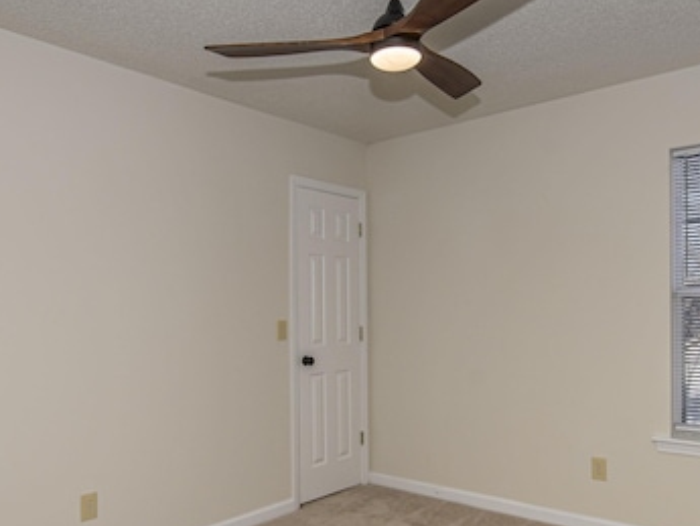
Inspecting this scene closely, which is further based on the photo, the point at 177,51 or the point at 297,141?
the point at 297,141

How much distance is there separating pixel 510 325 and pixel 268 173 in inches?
70.5

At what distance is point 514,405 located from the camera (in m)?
3.94

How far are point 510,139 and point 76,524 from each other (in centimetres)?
322

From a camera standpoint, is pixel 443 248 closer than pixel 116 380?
No

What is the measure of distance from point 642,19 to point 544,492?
261cm

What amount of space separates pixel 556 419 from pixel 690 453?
750 millimetres

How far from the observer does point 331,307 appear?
447 cm

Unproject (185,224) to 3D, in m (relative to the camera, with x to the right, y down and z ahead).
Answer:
(-0.90, -0.21, 3.61)

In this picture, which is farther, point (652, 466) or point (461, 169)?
point (461, 169)

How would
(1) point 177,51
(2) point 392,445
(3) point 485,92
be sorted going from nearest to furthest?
(1) point 177,51 < (3) point 485,92 < (2) point 392,445

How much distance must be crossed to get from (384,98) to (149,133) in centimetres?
132

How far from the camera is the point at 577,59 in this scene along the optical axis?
127 inches

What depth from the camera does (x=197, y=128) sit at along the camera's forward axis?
3.71 m

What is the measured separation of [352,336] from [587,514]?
1.94m

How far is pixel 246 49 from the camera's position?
90.7 inches

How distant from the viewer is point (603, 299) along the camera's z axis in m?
3.58

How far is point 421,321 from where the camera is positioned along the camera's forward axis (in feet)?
14.6

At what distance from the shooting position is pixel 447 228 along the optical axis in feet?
14.3

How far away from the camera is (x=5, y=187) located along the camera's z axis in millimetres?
2908

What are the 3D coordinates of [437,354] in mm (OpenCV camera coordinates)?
(604, 632, 4364)

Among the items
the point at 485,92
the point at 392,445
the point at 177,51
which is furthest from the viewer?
the point at 392,445

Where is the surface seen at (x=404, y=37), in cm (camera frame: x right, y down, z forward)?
(18, -72, 211)
